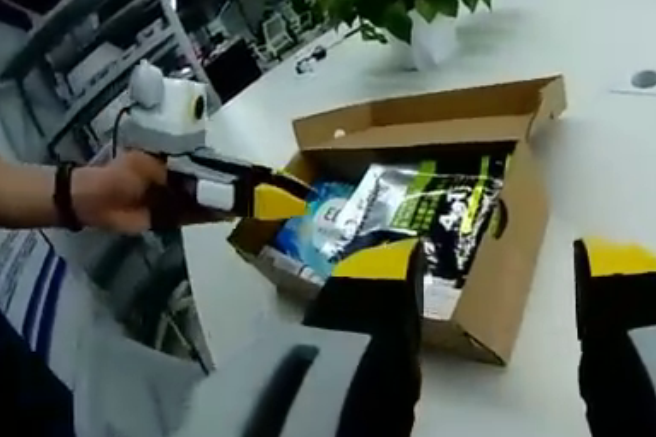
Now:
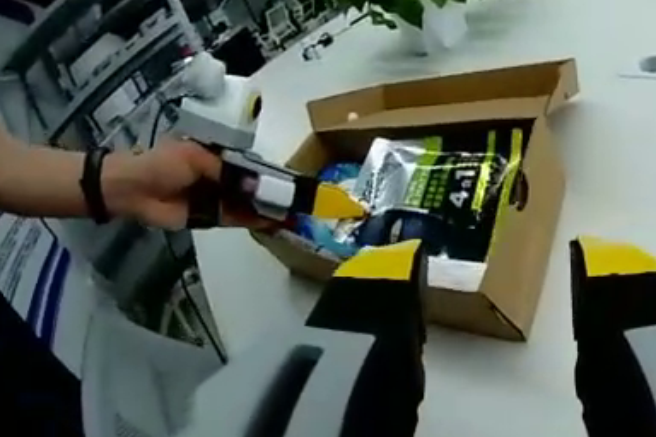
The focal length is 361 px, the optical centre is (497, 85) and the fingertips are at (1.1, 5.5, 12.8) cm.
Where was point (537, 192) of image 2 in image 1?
[516, 218]
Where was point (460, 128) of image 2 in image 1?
[444, 150]
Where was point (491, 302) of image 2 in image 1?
[465, 331]
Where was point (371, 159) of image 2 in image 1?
[366, 180]
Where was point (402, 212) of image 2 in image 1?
[390, 233]
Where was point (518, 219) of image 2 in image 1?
[496, 247]
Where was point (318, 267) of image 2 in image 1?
[303, 286]
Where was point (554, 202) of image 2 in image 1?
[536, 228]
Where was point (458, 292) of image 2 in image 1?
[433, 320]
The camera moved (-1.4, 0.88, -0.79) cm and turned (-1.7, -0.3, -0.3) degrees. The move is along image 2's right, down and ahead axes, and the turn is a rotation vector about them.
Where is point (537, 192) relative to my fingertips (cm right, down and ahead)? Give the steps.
Match in image 1: (516, 218)
Lens distortion: small
Corrected for the turn = (516, 218) rotated by (1.7, 0.3, 0.3) degrees = (517, 206)
Disparity in x = 517 − 537 = -20 px
Pixels from centre = 517 − 497 = 20 px
Depth = (focal length × move right − pixels from centre × move ahead) ÷ disparity = (361 × (-1.4) − 20 × (-0.79)) ÷ (-20) = (-505.4 − (-15.8)) ÷ (-20) = -489.6 ÷ (-20) = 24.5 cm
Right of the camera ≈ 2.8 cm
Down from the camera ≈ 7.5 cm
From the fingertips = (right, down, depth) − fingertips = (2.8, 7.5, 24.5) − (1.1, 5.5, 12.8) = (1.7, 2.0, 11.7) cm
Between the fingers? no
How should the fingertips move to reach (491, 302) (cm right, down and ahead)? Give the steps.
Match in image 1: (465, 331)
Lens distortion: too large to triangulate
Estimated depth ≈ 17.7 cm
Right of the camera ≈ -0.4 cm
Down from the camera ≈ 12.3 cm
From the fingertips = (right, down, depth) − fingertips = (-0.4, 12.3, 17.7) − (1.1, 5.5, 12.8) = (-1.5, 6.8, 4.9) cm
Between the fingers? no
